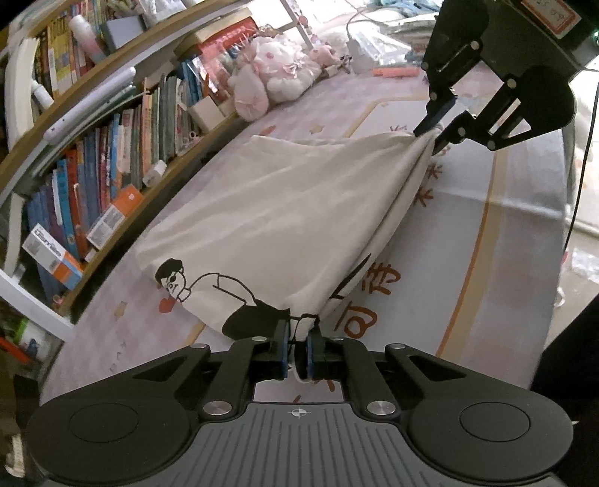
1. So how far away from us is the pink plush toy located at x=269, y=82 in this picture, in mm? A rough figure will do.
roughly 527 mm
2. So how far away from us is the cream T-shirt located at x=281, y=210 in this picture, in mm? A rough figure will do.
roughly 270 mm
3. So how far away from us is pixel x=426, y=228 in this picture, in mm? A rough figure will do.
roughly 201 mm
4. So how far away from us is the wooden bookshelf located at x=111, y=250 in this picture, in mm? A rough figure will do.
roughly 513 mm
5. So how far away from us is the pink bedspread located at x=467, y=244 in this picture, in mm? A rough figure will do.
roughly 176 mm
